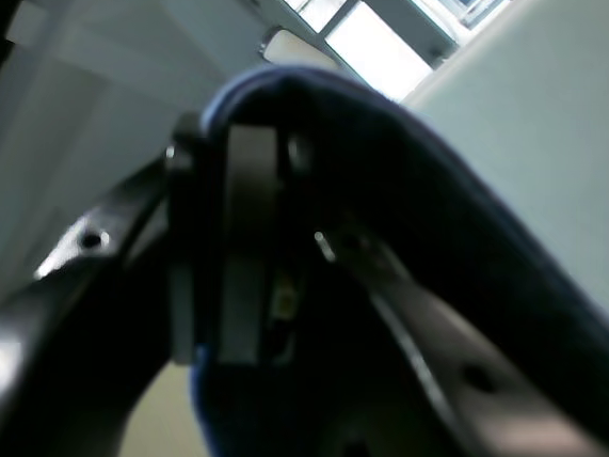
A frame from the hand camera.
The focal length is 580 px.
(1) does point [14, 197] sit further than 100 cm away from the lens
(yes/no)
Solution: Yes
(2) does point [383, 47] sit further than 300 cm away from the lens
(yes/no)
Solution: No
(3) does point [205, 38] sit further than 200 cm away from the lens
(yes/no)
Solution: Yes
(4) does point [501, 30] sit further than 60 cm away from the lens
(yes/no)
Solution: No
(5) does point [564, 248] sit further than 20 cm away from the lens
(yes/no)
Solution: Yes
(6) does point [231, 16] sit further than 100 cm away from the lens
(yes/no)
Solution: Yes
